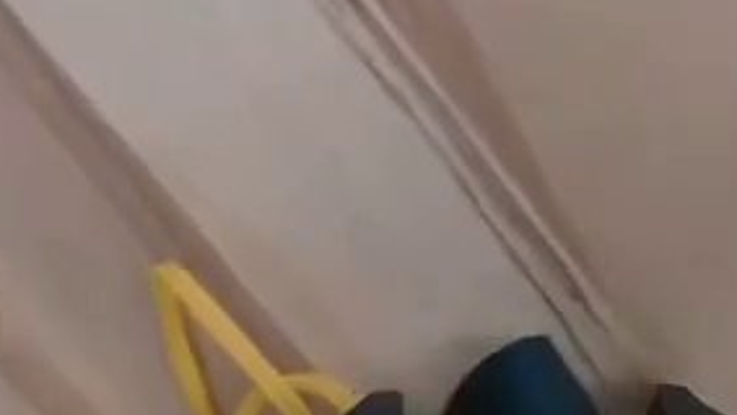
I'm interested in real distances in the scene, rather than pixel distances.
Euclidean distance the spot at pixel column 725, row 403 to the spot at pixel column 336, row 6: 0.070 meters
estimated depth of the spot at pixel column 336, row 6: 0.105 meters
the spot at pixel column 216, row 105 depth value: 0.117 meters
